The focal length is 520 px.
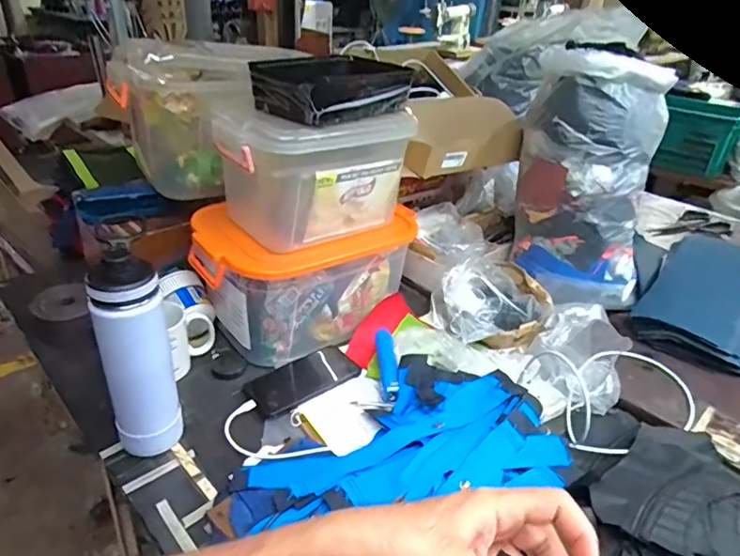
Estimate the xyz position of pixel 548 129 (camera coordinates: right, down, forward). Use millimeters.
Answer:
(300, -249, 877)

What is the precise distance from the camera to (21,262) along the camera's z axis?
4.142 feet

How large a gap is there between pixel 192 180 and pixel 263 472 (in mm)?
464

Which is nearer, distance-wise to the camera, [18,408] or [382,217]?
[382,217]

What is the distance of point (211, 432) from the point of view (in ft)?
2.272

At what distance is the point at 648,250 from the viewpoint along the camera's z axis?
1194mm

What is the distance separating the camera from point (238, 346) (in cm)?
79.8

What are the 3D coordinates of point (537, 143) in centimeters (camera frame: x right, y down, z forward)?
(28.9, -23.2, 90.2)

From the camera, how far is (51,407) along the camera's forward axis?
1592 mm

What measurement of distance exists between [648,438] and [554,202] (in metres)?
0.390

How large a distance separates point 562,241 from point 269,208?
1.603 ft

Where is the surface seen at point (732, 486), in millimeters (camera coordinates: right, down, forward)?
(431, 248, 621)

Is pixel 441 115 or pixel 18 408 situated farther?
pixel 18 408

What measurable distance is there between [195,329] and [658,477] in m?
0.677

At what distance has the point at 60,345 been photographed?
2.529 ft

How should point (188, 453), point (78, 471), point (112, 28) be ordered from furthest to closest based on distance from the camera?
point (112, 28) → point (78, 471) → point (188, 453)

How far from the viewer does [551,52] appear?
85.0cm

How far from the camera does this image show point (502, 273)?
90.7 centimetres

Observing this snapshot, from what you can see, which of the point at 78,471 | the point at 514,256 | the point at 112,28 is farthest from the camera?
the point at 112,28

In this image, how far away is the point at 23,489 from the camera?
1.456m

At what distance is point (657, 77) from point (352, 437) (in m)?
0.725

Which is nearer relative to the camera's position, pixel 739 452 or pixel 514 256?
pixel 739 452

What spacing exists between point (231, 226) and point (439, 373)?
400 millimetres
